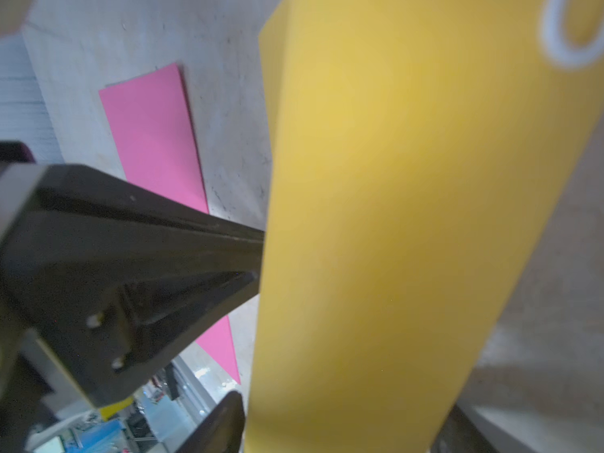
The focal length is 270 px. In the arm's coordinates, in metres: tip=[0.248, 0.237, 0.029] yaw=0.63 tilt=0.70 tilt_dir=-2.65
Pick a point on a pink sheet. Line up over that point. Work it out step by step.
Pink sheet: at (145, 103)
Spot straight below the gripper: (369, 364)
Offset right in the image ≈ -0.175 m
Offset up in the image ≈ 0.096 m
Image right, in the arm's axes = (cos(yaw), sin(yaw)) = (cos(0.63), sin(0.63)) = (0.808, 0.589)
Image up, in the arm's axes = (-sin(yaw), cos(yaw)) = (-0.589, 0.808)
Move = offset right × image right + offset up × image up = -0.175 × (0.808, 0.589) + 0.096 × (-0.589, 0.808) = (-0.198, -0.026) m
New position = tip + move = (0.248, 0.237) + (-0.198, -0.026) = (0.050, 0.211) m
Length of the move = √((-0.198)² + (-0.026)²) = 0.200 m
Already lined up (within 0.02 m)? 0.200 ≥ 0.02, so no
